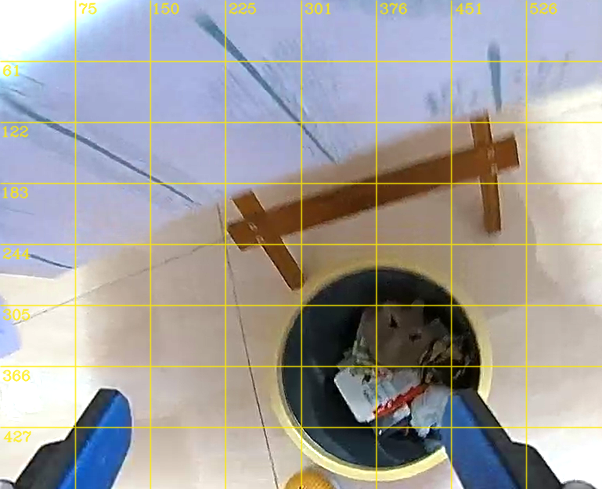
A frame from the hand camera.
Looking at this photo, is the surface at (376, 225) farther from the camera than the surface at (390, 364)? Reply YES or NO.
YES.

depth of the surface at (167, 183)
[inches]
Looks like 9.9 in.

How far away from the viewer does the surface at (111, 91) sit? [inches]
It's 6.9 in away.

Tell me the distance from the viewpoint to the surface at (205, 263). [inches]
The camera is 34.3 in from the surface at (205, 263).

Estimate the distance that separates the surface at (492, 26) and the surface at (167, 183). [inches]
7.1 in

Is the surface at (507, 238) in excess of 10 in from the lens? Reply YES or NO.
YES.

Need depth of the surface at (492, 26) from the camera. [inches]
Looks like 6.8 in.

